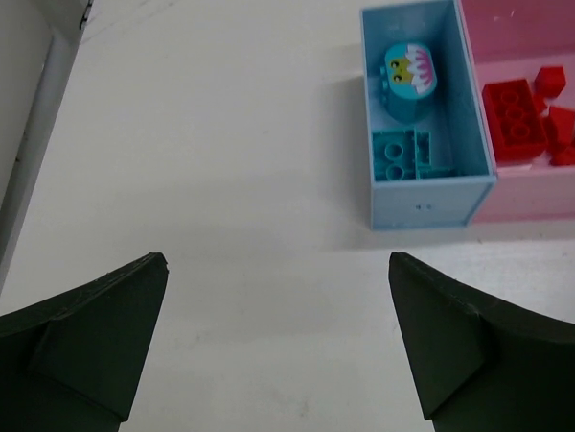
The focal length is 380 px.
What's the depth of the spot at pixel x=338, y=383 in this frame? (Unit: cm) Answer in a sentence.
By my estimate, the spot at pixel x=338, y=383 is 26 centimetres from the camera.
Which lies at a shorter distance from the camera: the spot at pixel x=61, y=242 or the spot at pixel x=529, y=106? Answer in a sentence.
Of the spot at pixel x=61, y=242 and the spot at pixel x=529, y=106, nearest the camera position is the spot at pixel x=529, y=106.
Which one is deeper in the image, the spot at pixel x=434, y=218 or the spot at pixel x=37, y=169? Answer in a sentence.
Looking at the spot at pixel x=37, y=169 and the spot at pixel x=434, y=218, the one further back is the spot at pixel x=37, y=169.
